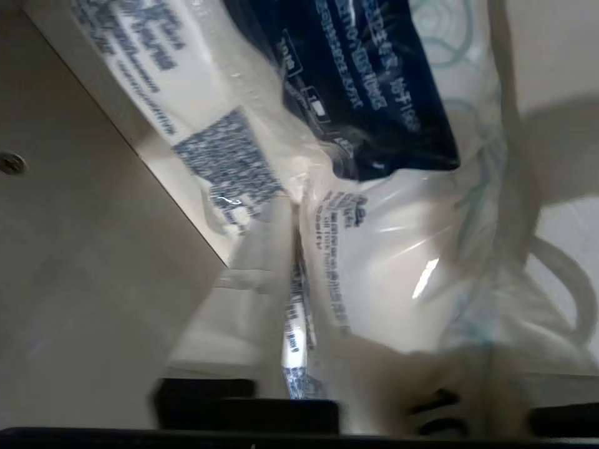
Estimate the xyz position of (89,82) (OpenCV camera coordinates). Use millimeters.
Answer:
(-80, -54, 162)

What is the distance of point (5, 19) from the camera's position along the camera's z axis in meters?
0.15

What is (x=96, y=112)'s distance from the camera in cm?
16.5

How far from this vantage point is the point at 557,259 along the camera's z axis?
0.399ft

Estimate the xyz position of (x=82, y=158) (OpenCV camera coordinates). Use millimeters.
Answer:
(-80, -25, 157)

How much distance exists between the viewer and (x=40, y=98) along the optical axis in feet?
0.49

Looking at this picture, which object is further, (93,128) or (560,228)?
(93,128)

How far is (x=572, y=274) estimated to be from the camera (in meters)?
0.12

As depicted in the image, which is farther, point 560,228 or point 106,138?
point 106,138

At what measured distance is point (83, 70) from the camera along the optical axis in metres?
0.16

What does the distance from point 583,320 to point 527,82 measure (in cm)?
8.8

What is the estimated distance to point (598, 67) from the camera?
110 millimetres

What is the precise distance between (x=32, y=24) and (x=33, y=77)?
21 mm

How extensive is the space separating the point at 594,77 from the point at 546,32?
20 mm

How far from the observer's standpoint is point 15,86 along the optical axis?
0.15 metres

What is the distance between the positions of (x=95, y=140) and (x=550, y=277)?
17.0 cm
